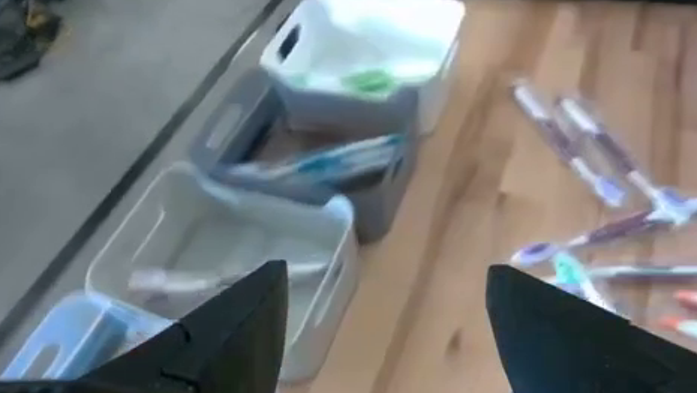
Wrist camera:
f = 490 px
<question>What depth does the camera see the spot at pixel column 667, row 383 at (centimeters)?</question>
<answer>Around 5.8 cm.</answer>
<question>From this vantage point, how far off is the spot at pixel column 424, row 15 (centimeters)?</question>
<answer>Around 54.9 cm.</answer>
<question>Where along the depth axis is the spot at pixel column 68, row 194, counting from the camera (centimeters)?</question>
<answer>Around 180.4 cm.</answer>
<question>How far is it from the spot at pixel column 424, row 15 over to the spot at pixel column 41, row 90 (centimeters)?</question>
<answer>Around 236.9 cm.</answer>
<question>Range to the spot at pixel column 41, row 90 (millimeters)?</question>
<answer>Around 2303 mm.</answer>
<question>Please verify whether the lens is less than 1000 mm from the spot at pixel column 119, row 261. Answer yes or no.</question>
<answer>Yes.</answer>
